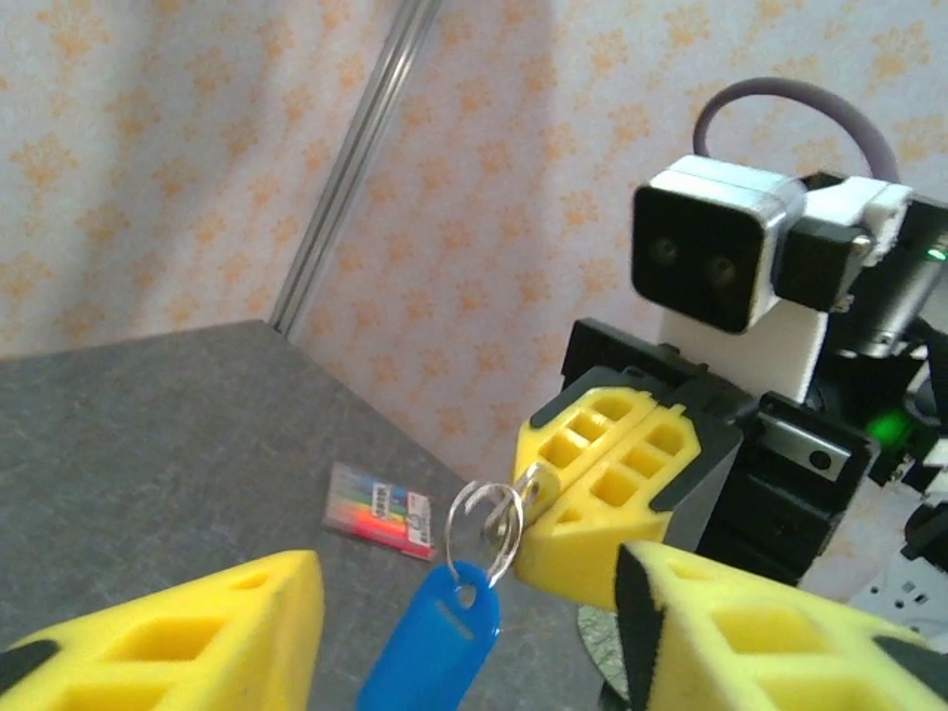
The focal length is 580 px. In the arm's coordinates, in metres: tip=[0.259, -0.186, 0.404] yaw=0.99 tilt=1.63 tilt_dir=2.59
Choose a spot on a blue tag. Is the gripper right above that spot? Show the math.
Blue tag: pixel (439, 645)
Where the gripper would land: below the picture
Offset right in the picture ≈ 0.011 m
Offset up in the picture ≈ 0.019 m
Picture right, in the arm's axes = (cos(yaw), sin(yaw)) = (cos(0.99), sin(0.99)) = (0.549, 0.836)
Picture up, in the arm's axes = (-sin(yaw), cos(yaw)) = (-0.836, 0.549)
Move = offset right × picture right + offset up × picture up = 0.011 × (0.549, 0.836) + 0.019 × (-0.836, 0.549) = (-0.010, 0.020) m
Goal = tip + move = (0.259, -0.186) + (-0.010, 0.020) = (0.249, -0.166) m
Length of the move = √((-0.010)² + 0.020²) = 0.022 m
Lined up (within 0.02 m)? 0.022 ≥ 0.02, so no
